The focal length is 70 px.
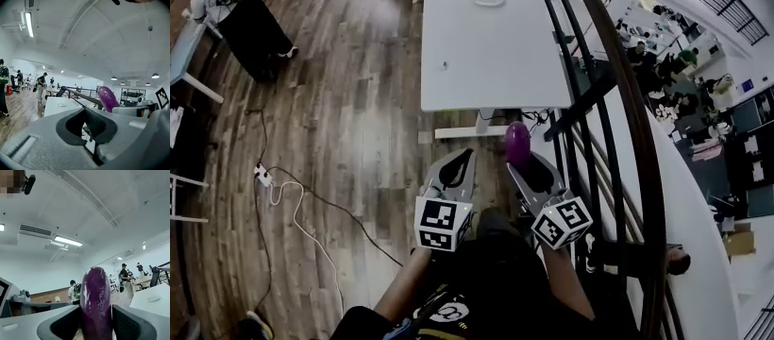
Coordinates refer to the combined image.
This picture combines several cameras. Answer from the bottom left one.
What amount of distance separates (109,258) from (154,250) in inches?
208.53

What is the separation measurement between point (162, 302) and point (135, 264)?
707.2 centimetres

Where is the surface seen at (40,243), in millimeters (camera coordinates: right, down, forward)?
(-1392, -403, 2270)

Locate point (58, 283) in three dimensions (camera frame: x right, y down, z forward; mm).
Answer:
(-1261, 1268, 3233)

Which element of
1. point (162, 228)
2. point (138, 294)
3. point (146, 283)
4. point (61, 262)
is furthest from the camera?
point (61, 262)

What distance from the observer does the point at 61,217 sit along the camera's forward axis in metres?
2.372

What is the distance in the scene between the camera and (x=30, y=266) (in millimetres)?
2859

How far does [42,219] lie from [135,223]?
344.4cm

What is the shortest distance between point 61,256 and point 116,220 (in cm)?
321.0

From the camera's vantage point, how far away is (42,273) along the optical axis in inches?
119.16

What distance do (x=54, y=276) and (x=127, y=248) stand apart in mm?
3449

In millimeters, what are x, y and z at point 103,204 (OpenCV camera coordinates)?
(543, -1641, 2226)

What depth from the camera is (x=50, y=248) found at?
3.338m

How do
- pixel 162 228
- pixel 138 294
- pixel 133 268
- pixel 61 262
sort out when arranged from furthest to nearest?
1. pixel 133 268
2. pixel 61 262
3. pixel 162 228
4. pixel 138 294

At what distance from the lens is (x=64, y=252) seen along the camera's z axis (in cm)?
383.8

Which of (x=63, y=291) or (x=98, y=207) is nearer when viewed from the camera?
(x=98, y=207)

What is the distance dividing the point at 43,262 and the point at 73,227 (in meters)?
2.002

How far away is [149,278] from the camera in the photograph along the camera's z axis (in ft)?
5.815

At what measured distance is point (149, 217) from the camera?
92.73 inches

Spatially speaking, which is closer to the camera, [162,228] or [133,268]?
[162,228]

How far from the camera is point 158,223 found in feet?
6.941

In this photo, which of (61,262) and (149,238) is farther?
(61,262)

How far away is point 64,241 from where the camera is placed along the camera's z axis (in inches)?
103.37
